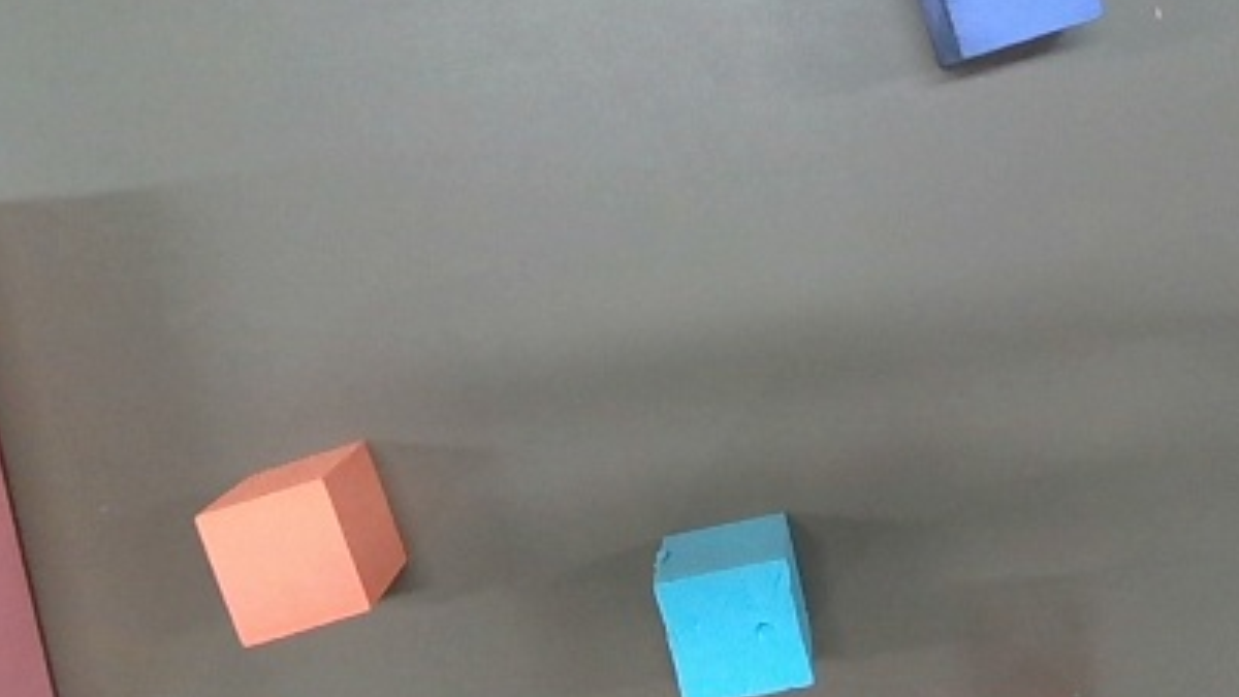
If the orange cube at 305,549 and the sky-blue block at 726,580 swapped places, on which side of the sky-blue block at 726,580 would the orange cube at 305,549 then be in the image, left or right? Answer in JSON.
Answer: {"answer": "right"}
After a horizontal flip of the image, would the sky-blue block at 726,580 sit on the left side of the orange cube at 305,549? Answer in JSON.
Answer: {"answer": "yes"}
